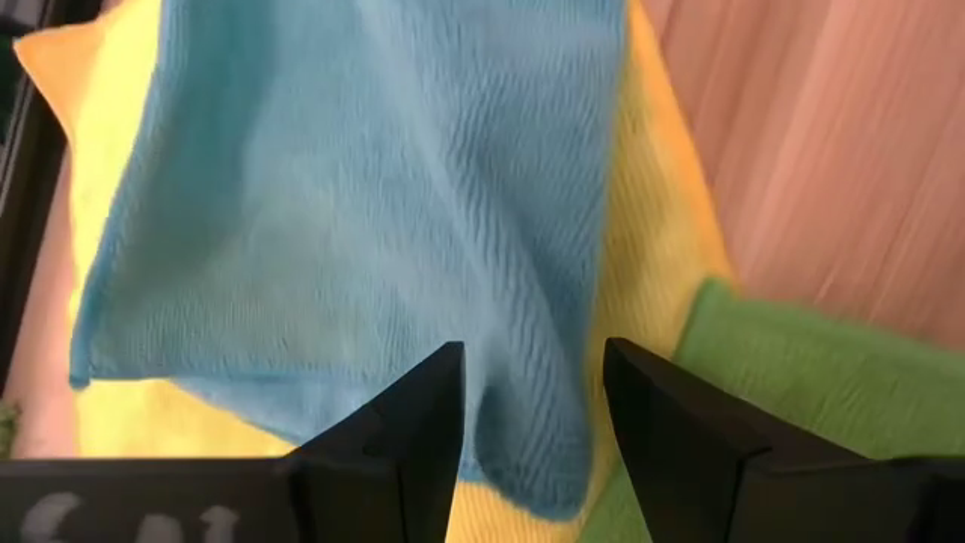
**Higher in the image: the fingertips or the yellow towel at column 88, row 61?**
The yellow towel at column 88, row 61 is higher in the image.

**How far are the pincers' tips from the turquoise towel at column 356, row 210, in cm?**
Distance is 7.5 cm.

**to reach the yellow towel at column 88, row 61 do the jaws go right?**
no

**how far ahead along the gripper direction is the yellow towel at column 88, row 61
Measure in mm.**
192 mm forward.

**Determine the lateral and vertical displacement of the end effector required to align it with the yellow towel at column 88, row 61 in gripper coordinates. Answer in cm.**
Go 23.0 cm left and 7.6 cm up.

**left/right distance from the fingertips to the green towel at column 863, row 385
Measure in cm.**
Estimate: 6.0 cm right.

